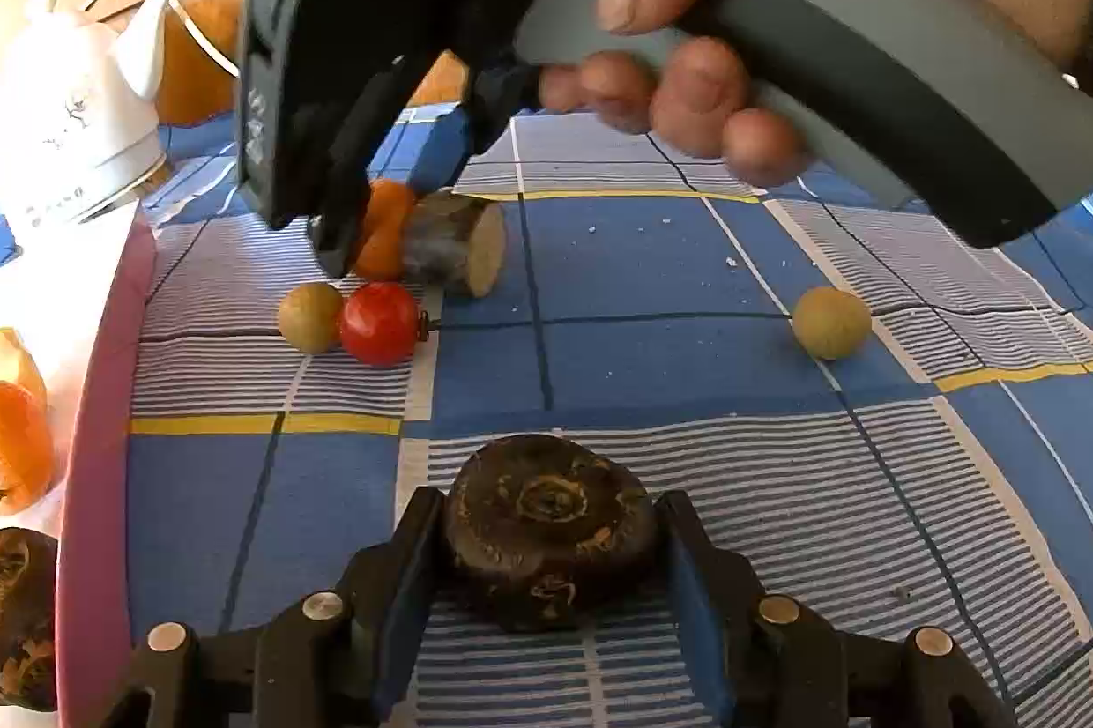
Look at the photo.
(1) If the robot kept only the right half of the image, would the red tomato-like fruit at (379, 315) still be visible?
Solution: No
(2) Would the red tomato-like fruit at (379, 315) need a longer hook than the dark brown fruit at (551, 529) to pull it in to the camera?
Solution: Yes
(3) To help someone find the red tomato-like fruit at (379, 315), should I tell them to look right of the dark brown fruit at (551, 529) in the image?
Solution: No
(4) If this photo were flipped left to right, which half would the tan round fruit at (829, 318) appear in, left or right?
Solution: Left
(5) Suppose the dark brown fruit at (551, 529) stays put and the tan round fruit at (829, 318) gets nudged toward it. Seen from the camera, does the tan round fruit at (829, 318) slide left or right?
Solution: Left
